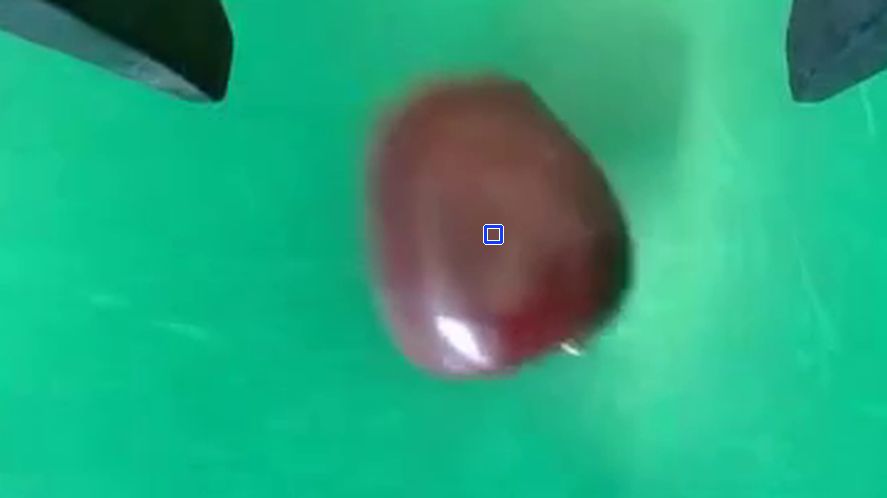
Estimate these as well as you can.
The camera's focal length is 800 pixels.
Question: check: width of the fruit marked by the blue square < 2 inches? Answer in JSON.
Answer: {"result": false}

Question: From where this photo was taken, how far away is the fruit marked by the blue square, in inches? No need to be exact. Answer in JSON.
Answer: {"result_in": 7}

